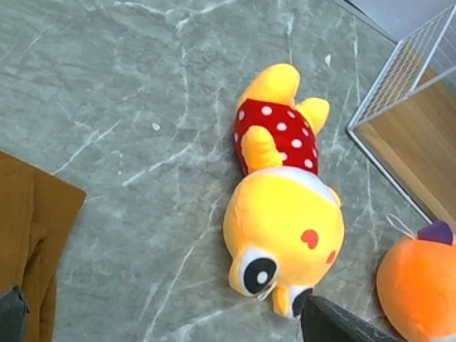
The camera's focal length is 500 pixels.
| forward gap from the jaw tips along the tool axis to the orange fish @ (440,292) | 16.5 cm. |
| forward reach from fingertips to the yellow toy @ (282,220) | 16.6 cm. |
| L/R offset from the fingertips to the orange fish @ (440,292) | Right: 23.1 cm. |
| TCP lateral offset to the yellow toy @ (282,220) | Right: 7.8 cm. |
